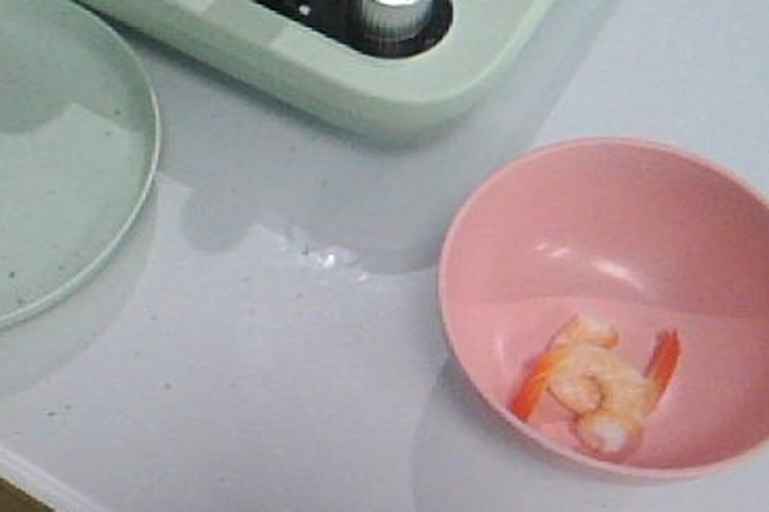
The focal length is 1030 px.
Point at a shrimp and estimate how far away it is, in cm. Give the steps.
Location: (612, 397)
Edge pixels: (547, 349), (656, 404)
Size in the image = √((656 - 547)² + (404 - 349)²) = 122 px
Physical size ≈ 4.4 cm
Distance = focal length × physical size / size in the image = 1030 × 4.4 / 122 = 37.1 cm
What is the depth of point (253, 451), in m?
0.399
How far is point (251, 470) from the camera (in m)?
0.396
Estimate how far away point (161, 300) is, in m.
0.428
